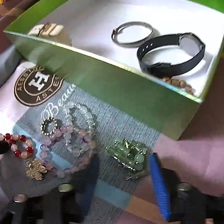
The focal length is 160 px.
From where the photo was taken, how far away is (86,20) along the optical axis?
24.9 centimetres

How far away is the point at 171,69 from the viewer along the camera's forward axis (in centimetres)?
14.6

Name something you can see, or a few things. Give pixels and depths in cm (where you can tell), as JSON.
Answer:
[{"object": "green box", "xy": [128, 89], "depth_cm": 10.8}, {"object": "black watch", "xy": [171, 56], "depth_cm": 17.3}, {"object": "silver bangle", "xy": [131, 34]}]

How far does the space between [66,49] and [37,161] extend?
10.6cm

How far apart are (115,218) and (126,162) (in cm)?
5.1

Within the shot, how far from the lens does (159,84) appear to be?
0.08 metres

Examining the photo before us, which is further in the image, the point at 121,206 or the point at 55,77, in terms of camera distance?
the point at 55,77

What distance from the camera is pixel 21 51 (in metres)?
0.20

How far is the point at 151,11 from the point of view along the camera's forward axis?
0.23 metres

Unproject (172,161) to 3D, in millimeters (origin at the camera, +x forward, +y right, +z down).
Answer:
(122, 52, 43)

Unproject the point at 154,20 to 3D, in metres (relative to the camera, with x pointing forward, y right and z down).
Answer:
(0.212, 0.064, -0.146)

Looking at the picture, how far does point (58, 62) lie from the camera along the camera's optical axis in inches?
5.83

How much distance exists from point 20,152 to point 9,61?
0.16 meters

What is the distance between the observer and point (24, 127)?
0.17 m

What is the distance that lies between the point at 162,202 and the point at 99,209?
67 mm

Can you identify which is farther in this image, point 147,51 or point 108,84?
point 147,51

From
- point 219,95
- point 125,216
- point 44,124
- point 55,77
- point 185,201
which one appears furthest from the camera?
point 55,77

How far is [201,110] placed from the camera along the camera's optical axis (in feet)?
0.45
